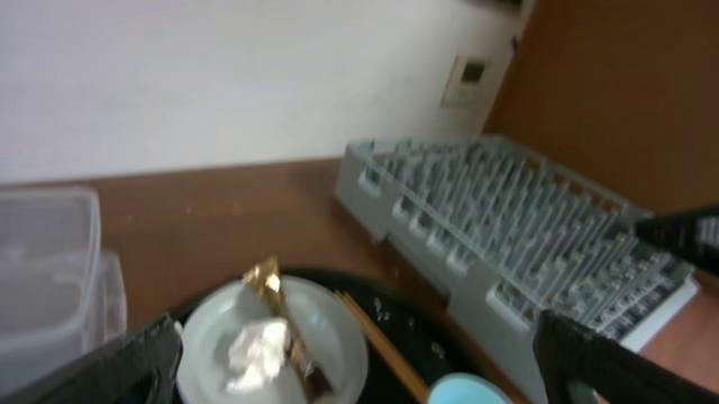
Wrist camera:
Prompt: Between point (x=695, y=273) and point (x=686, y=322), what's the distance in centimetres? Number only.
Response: 19.1

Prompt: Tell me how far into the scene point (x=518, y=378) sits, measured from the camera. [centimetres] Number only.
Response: 41.8

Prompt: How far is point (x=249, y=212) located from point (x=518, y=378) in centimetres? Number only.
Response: 43.6

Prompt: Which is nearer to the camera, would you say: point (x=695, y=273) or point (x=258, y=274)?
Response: point (x=258, y=274)

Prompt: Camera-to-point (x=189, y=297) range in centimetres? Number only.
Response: 41.5

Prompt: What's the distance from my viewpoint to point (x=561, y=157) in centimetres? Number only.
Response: 93.2

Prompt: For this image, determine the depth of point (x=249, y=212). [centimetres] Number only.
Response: 58.0

